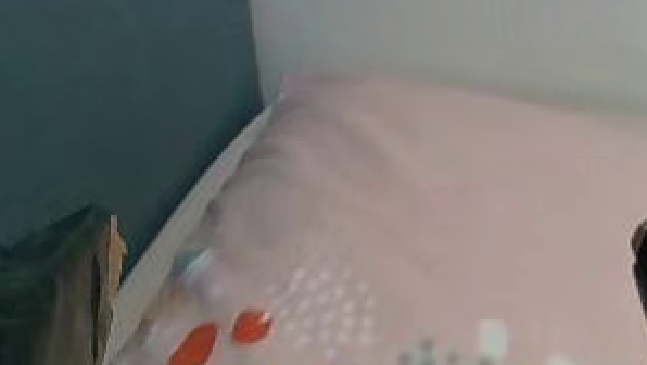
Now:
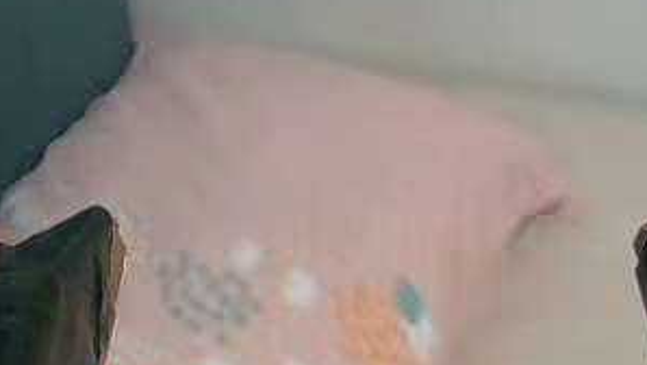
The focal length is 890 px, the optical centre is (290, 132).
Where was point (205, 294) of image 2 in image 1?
out of view
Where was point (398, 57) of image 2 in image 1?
[551, 85]
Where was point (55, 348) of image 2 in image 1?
on the gripper
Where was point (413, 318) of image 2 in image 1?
out of view
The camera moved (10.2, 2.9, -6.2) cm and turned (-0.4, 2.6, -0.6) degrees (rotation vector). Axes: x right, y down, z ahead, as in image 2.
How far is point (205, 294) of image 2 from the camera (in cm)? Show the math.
In image 1: out of view, so can't triangulate
Depth by eye ≈ 47.0 cm
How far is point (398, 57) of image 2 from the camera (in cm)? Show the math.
In image 1: (551, 85)
Lens distortion: small
Corrected for the turn = (551, 85) rotated by (0.4, -2.6, 0.6) degrees = (508, 82)
Shift in x = 508 - 398 = 110 px
Pixels from centre = 508 - 290 = 218 px
Depth = (focal length × move right - pixels from centre × move ahead) / shift = (890 × 10.2 - 218 × (-6.2)) / 110 = (9078 - (-1351.6)) / 110 = 10429.6 / 110 = 94.8 cm
